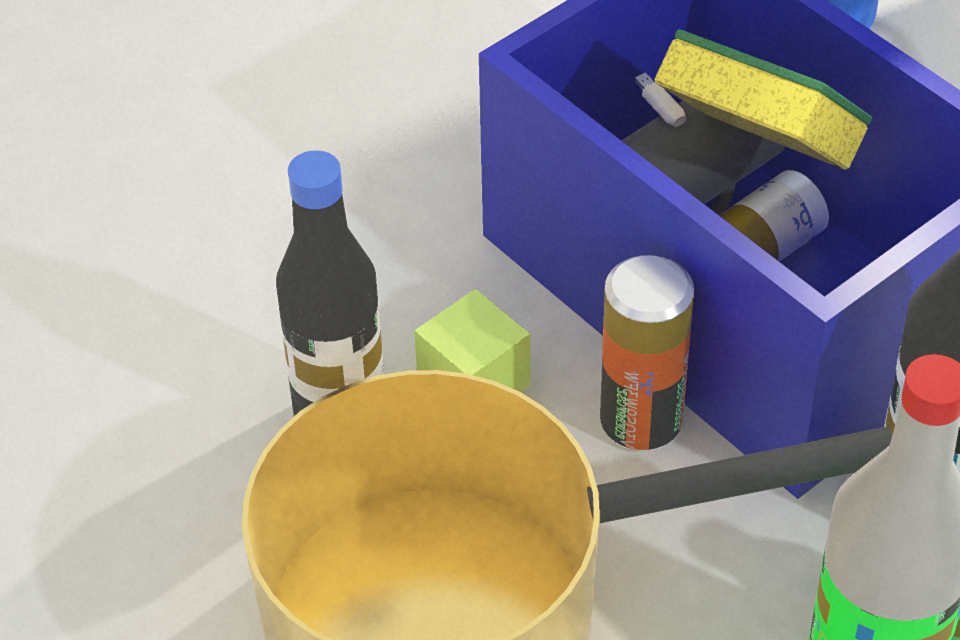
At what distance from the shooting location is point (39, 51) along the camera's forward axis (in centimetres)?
164.4

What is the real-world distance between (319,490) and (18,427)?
22.1 centimetres

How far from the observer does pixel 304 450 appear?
4.226 ft

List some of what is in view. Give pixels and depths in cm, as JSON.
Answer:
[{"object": "plug", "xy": [661, 101], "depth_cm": 143.2}, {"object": "cube", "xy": [475, 343], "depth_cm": 138.1}]

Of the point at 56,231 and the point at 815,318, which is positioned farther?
the point at 56,231

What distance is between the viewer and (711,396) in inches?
54.32

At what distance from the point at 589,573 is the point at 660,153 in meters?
0.327

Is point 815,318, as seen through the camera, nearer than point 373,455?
Yes

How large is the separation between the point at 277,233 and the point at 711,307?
1.134 ft

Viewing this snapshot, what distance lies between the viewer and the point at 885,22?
1.647 meters

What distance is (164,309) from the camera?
1474 mm

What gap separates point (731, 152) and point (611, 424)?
0.203m

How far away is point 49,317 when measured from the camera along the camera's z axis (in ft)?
4.827

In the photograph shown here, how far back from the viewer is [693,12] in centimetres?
150.1

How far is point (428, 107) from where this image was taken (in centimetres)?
159.7

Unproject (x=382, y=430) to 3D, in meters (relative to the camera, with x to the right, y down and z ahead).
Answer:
(-0.059, 0.067, 1.318)

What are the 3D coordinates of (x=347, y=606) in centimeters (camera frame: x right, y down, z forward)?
(-8.0, 17.2, 131.2)

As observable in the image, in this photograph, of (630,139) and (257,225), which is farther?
(257,225)
